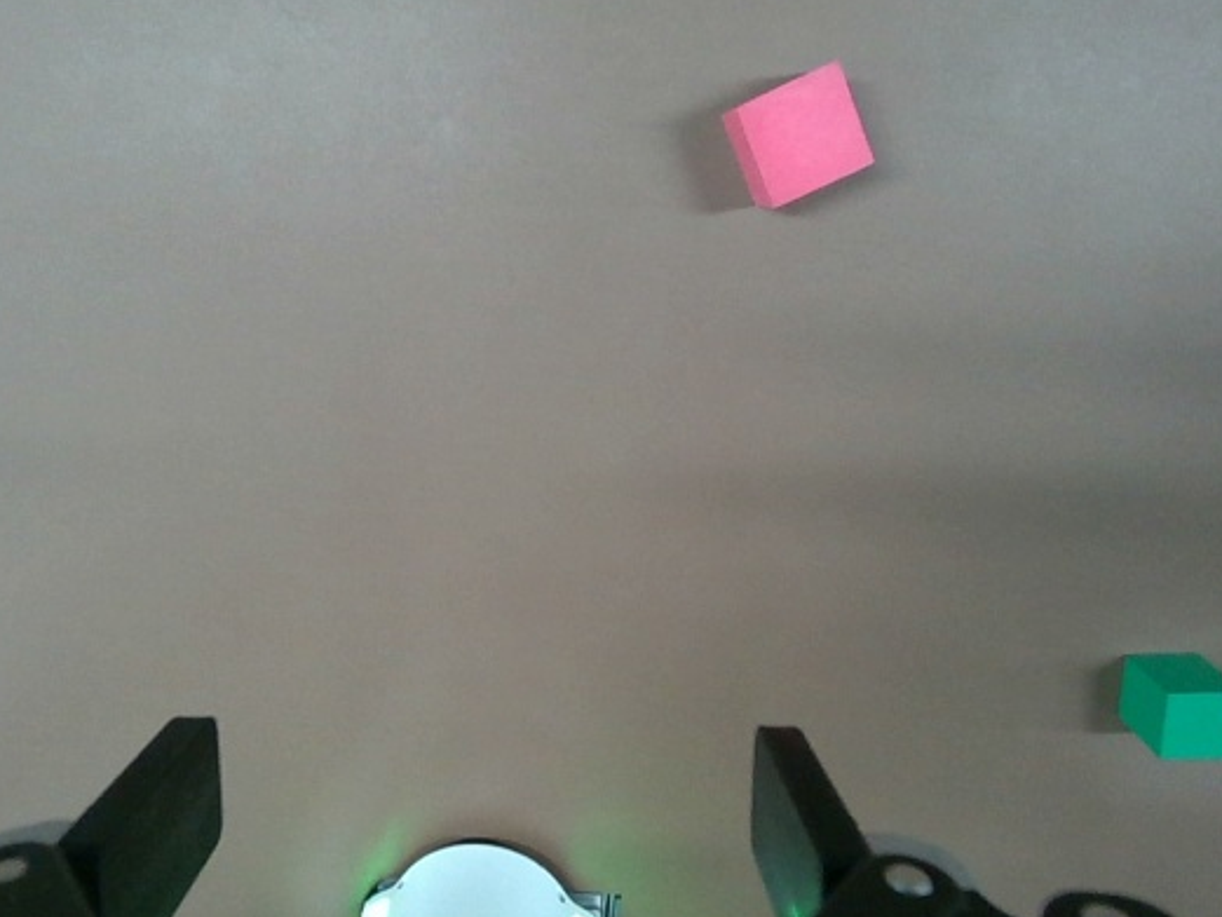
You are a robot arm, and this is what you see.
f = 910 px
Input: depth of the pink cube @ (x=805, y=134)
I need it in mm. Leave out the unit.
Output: 494
